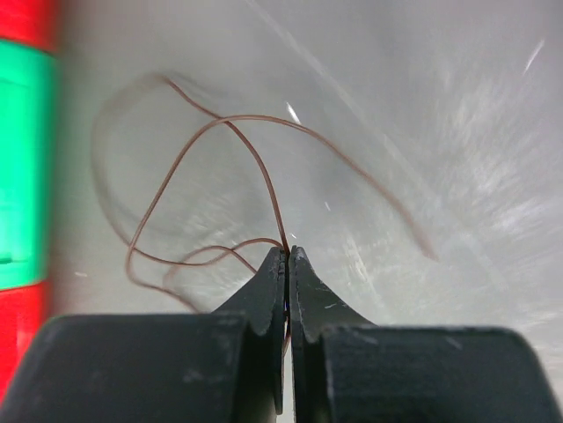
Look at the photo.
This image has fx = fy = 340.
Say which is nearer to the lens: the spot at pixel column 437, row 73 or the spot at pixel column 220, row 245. the spot at pixel column 437, row 73
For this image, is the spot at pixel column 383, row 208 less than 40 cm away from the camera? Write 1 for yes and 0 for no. 1
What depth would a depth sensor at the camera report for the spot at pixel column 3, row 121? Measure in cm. about 15.0 cm
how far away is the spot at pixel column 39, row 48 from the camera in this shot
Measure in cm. about 15.6 cm
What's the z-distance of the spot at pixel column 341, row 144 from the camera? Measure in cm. about 17.7 cm
